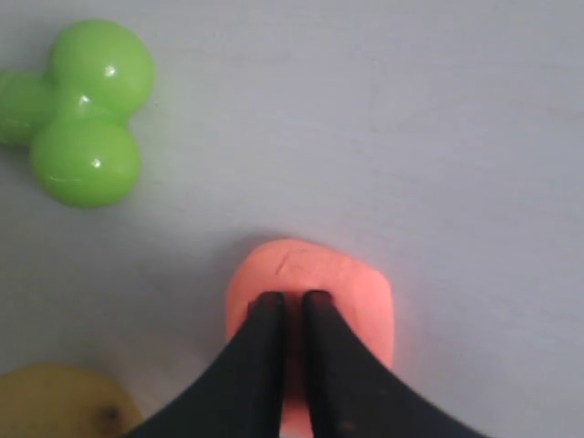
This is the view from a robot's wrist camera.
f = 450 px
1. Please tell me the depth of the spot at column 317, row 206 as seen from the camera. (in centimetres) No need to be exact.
14
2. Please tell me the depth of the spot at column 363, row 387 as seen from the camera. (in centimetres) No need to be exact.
7
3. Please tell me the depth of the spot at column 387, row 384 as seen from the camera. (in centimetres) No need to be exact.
7
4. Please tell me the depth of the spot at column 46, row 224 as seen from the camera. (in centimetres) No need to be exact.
17
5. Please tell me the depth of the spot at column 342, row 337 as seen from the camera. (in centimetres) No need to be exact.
9
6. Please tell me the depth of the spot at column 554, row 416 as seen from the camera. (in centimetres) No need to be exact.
12
